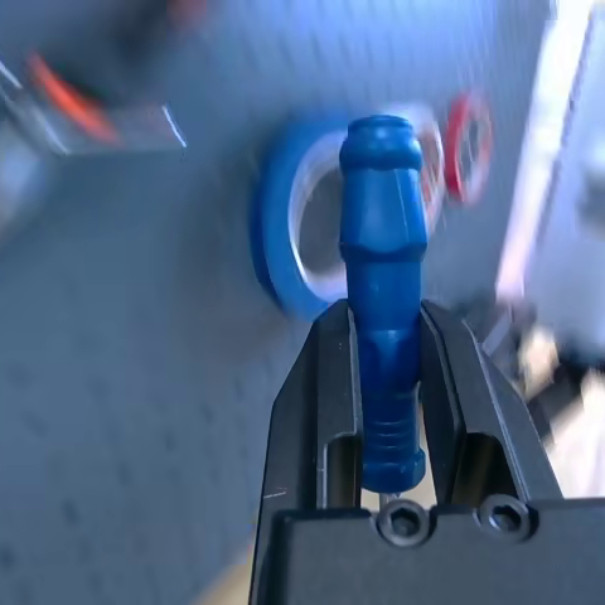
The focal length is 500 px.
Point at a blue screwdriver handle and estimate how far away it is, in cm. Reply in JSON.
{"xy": [383, 230], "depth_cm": 11.5}
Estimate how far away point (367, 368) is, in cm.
12.3
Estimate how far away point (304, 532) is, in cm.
6.0
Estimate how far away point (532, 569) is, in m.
0.056
